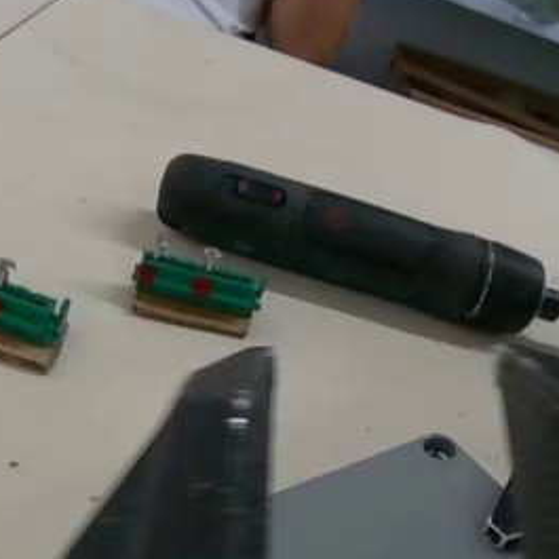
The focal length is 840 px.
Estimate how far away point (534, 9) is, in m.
1.43
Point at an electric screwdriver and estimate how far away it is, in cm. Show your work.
Location: (471, 281)
Endpoints: (384, 299), (409, 218)
Size in pixels = sqrt((409 - 384)^2 + (299 - 218)^2) = 85 px
True size: about 3.5 cm
Depth = focal length * true size / size in pixels = 840 * 3.5 / 85 = 34.6 cm
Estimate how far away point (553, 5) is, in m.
1.43
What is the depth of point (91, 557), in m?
0.07
